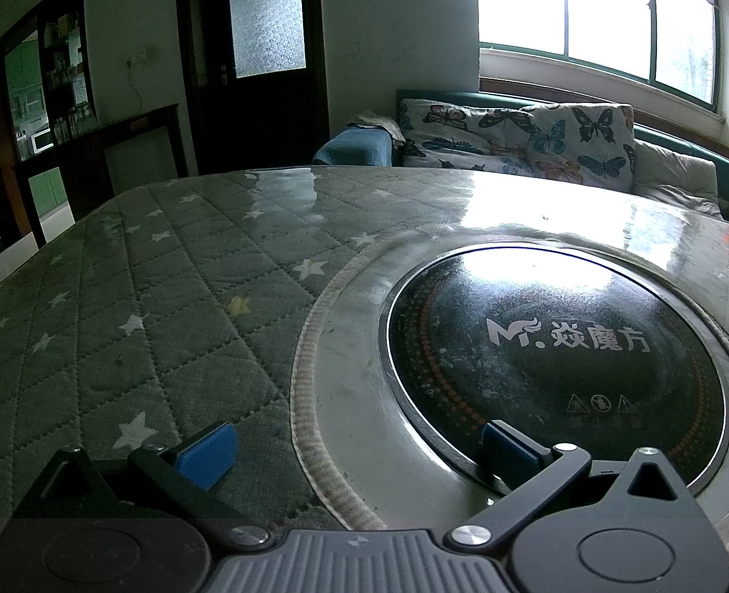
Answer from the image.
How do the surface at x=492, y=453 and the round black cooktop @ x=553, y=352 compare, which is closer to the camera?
the surface at x=492, y=453
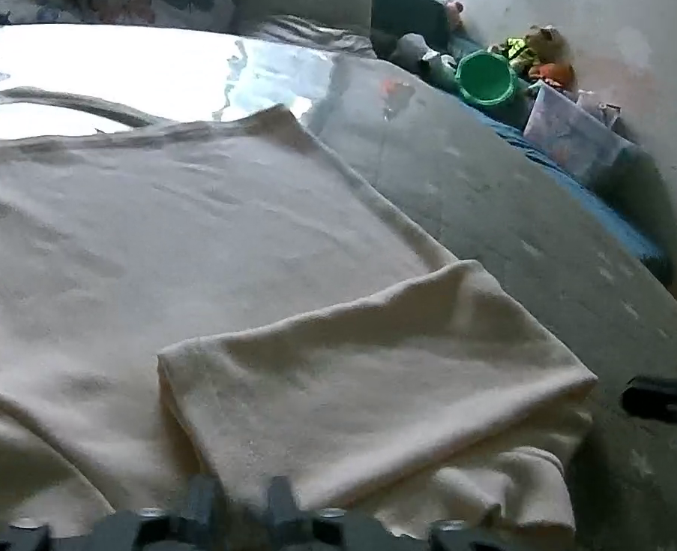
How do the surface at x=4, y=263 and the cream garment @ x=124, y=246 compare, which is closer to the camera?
the surface at x=4, y=263
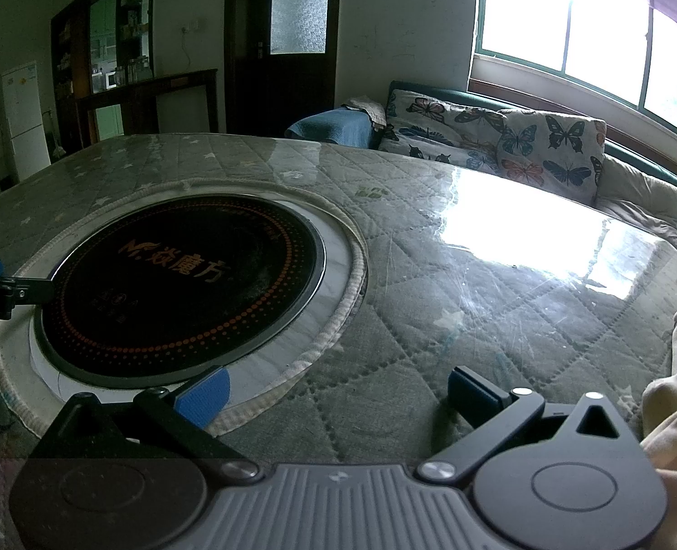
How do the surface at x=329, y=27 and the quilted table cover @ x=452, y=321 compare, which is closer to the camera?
the quilted table cover @ x=452, y=321
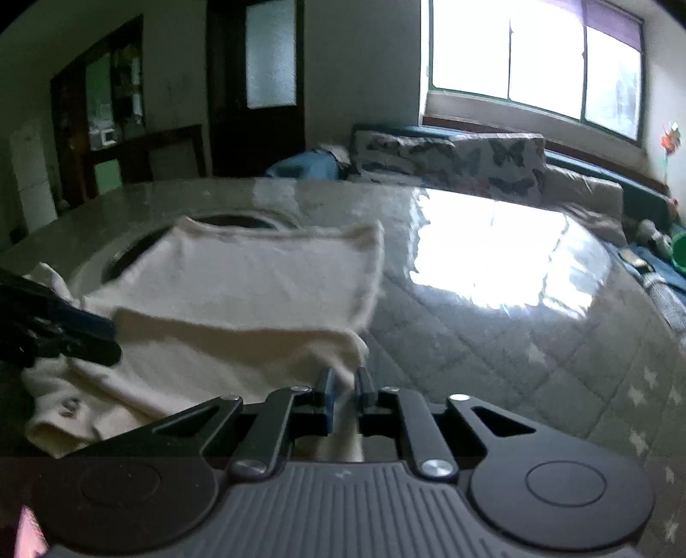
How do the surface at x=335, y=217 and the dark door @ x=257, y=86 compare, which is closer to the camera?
the surface at x=335, y=217
